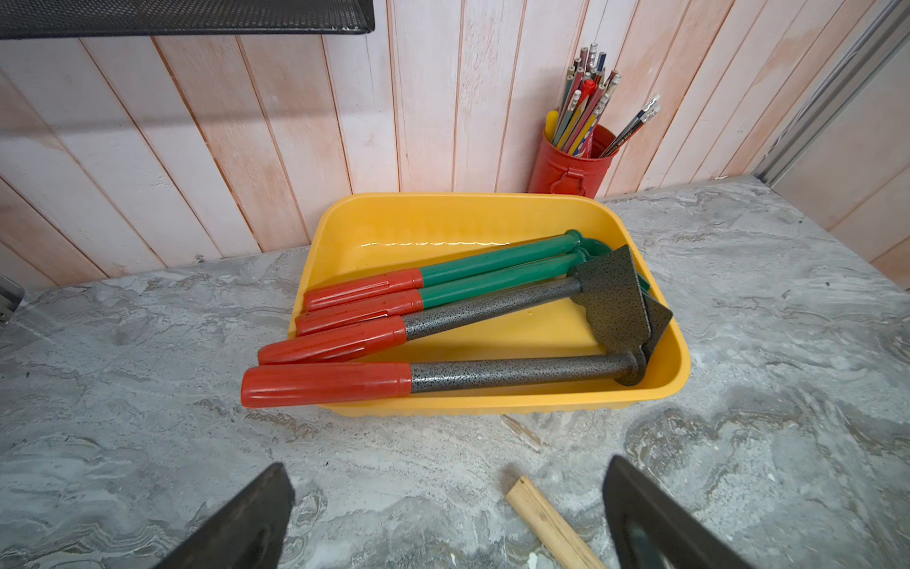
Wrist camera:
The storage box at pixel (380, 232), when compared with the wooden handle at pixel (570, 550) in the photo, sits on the left.
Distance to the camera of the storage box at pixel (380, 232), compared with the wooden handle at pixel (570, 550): farther.
